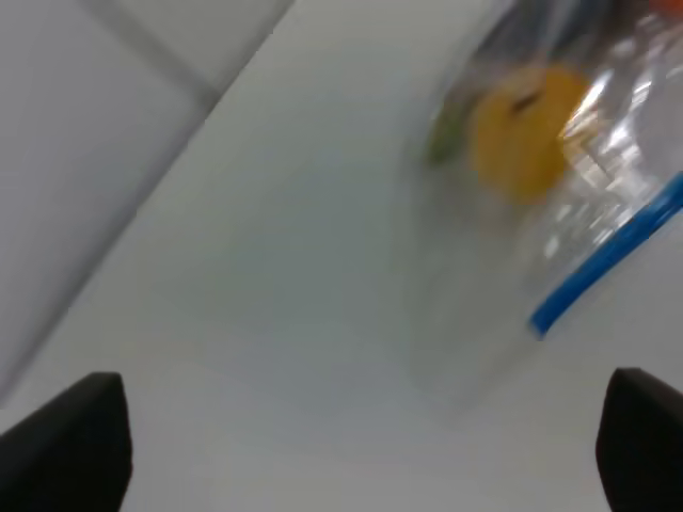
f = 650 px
Along the camera's viewing axis, pixel (375,76) is 428 mm out.
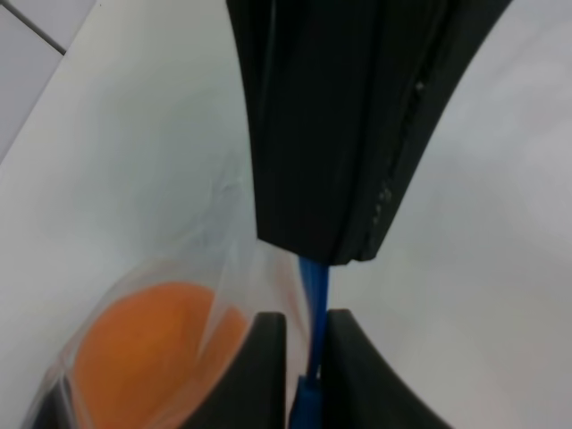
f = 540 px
Along the camera's viewing axis, pixel (39,294) is 374 mm out.
